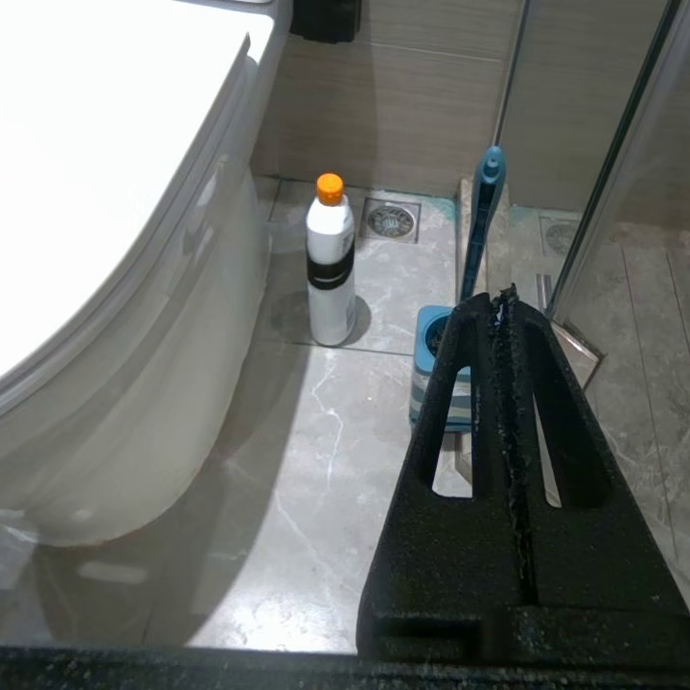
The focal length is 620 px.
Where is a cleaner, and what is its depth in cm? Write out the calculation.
Location: (331, 263)
Edges: (306, 259), (354, 258)
Span in the image = √((354 - 306)² + (259 - 258)²) = 48 px
True span ≈ 6.3 cm
Depth = focal length · true span / span in the image = 620 · 6.3 / 48 = 81.4 cm
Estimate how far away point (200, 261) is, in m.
0.550
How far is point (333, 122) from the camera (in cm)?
100.8
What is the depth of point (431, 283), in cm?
101.1
